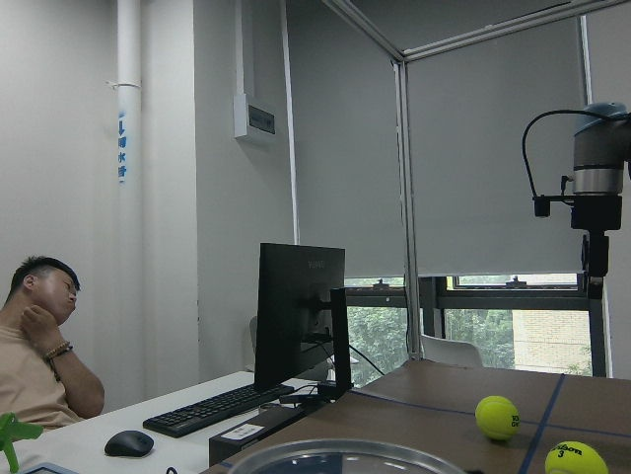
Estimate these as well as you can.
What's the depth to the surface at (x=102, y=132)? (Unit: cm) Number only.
249.7

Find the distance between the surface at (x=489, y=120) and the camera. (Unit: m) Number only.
2.431

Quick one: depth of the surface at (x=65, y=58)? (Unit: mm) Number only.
2357

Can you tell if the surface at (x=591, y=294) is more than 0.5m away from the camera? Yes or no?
yes

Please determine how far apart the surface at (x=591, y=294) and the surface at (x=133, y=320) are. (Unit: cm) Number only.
216.8

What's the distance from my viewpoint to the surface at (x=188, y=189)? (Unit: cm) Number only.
232.7

